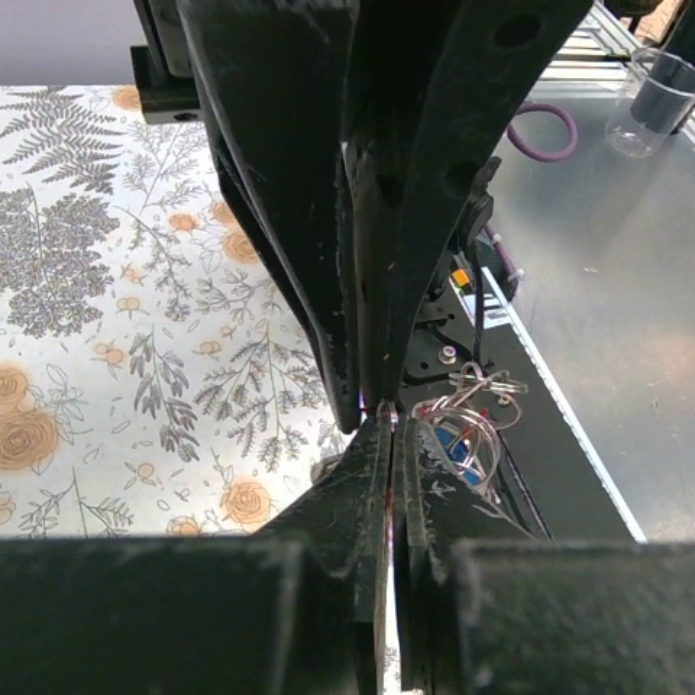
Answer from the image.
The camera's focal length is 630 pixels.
Question: What would you say the width of the plastic cup at [665, 86] is?
Answer: Width-wise, the plastic cup at [665, 86] comes in at 8.0 centimetres.

Question: Give the depth of the plastic cup at [665, 86] relative to the camera.
Answer: By my estimate, the plastic cup at [665, 86] is 69.1 centimetres from the camera.

